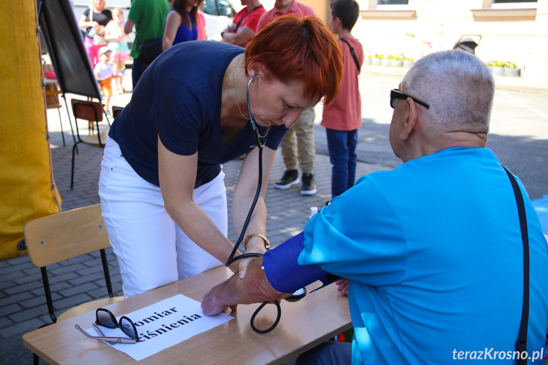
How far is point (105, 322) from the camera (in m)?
1.607
